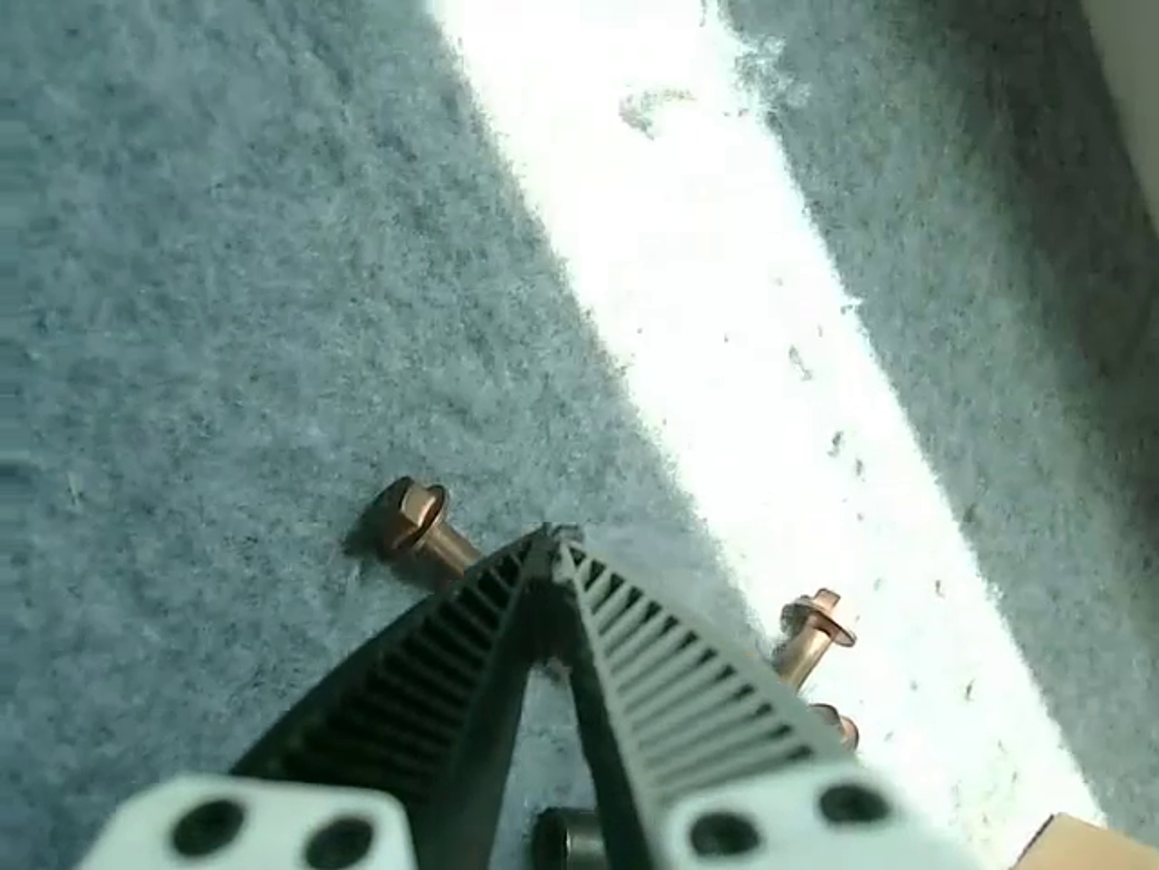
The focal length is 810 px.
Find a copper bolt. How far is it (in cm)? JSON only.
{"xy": [417, 530], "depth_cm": 17.5}
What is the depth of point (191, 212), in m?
0.17
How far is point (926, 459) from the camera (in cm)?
28.3
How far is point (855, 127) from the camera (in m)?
0.27
